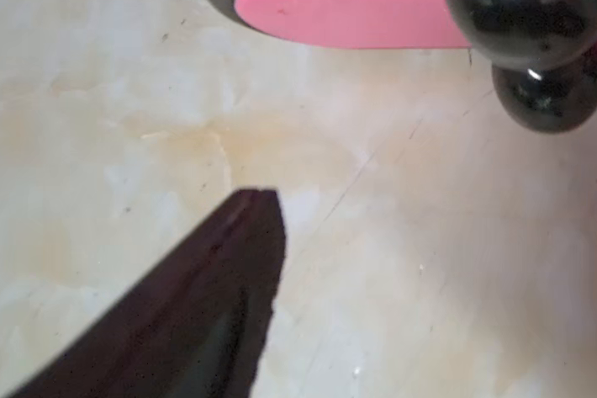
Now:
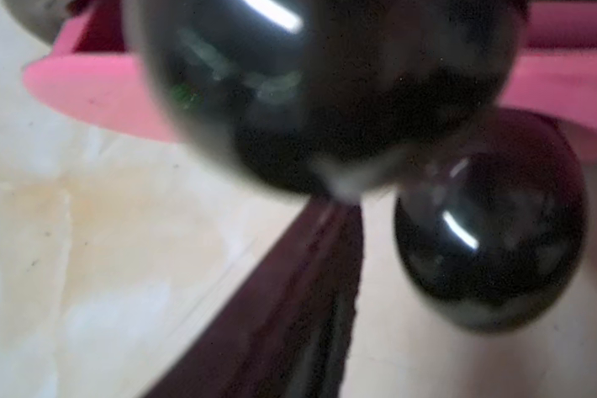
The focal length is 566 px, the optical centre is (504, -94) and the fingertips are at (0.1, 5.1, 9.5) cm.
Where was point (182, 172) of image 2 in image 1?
[308, 111]
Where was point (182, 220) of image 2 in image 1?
[316, 144]
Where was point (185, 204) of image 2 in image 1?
[315, 133]
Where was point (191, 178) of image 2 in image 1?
[316, 114]
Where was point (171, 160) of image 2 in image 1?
[297, 100]
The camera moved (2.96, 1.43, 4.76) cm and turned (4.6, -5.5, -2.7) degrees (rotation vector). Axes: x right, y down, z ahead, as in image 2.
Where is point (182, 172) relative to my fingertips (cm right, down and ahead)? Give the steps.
Match in image 1: (308, 111)
Lens distortion: small
Corrected for the turn = (308, 111) rotated by (-4.6, 5.5, 2.7) degrees = (351, 149)
Shift in x = 351 − 182 = 169 px
Pixels from centre = 351 − 504 = -153 px
Depth = (focal length × move right − pixels from centre × move ahead) ÷ shift = (566 × 2.96 − (-153) × 4.76) ÷ 169 = (1675.36 − (-728.28)) ÷ 169 = 2403.64 ÷ 169 = 14.2 cm
Right of the camera ≈ -8.1 cm
Down from the camera ≈ 6.3 cm
Offset = (right, down, depth) − fingertips = (-8.1, 6.3, 14.2) − (0.1, 5.1, 9.5) = (-8.2, 1.2, 4.7) cm
Between the fingers? no
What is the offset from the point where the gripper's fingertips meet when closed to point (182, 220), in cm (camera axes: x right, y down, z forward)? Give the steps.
Match in image 1: (316, 144)
Lens distortion: small
Corrected for the turn = (316, 144) rotated by (-4.6, 5.5, 2.7) degrees = (357, 184)
Shift in x = 357 − 182 = 175 px
Pixels from centre = 357 − 504 = -147 px
Depth = (focal length × move right − pixels from centre × move ahead) ÷ shift = (566 × 2.96 − (-147) × 4.76) ÷ 175 = (1675.36 − (-699.72)) ÷ 175 = 2375.08 ÷ 175 = 13.6 cm
Right of the camera ≈ -7.8 cm
Down from the camera ≈ 7.1 cm
Offset = (right, down, depth) − fingertips = (-7.8, 7.1, 13.6) − (0.1, 5.1, 9.5) = (-7.9, 2.0, 4.1) cm
Between the fingers? no
